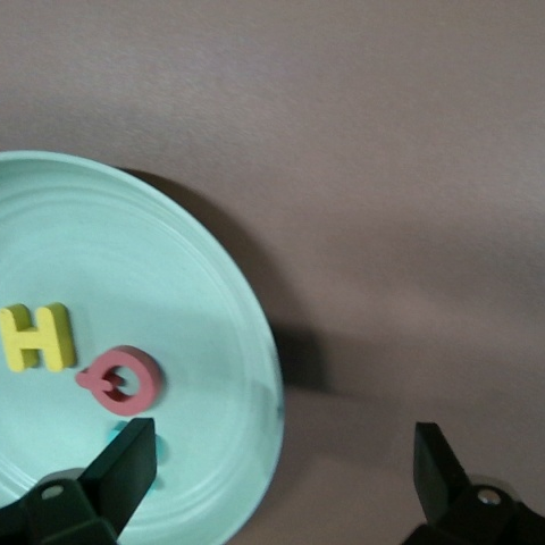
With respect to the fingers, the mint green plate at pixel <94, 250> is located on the left.
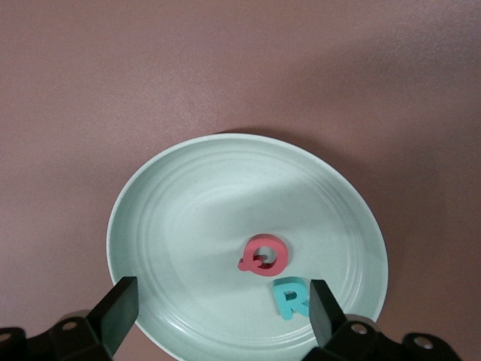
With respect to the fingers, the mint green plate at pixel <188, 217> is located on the left.
